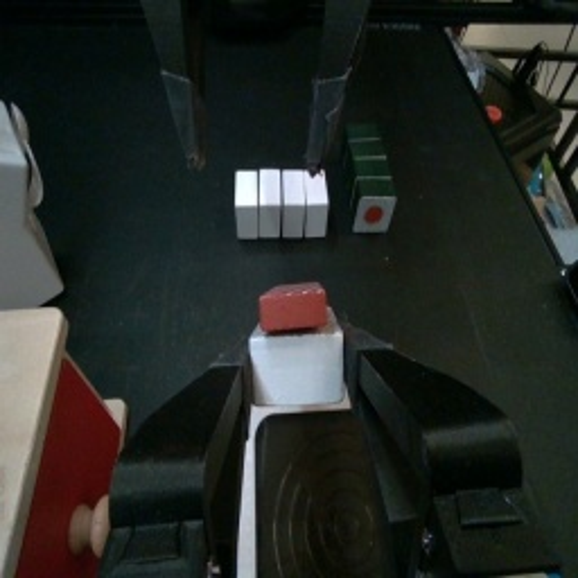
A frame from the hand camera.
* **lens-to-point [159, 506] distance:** 7.1 centimeters.
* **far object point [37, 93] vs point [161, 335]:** Point [37, 93].
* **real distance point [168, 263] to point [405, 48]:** 44.8 centimeters.
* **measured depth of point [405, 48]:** 54.9 centimeters.
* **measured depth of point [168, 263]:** 34.6 centimeters.
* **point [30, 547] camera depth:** 14.3 centimeters.
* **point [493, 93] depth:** 89.7 centimeters.
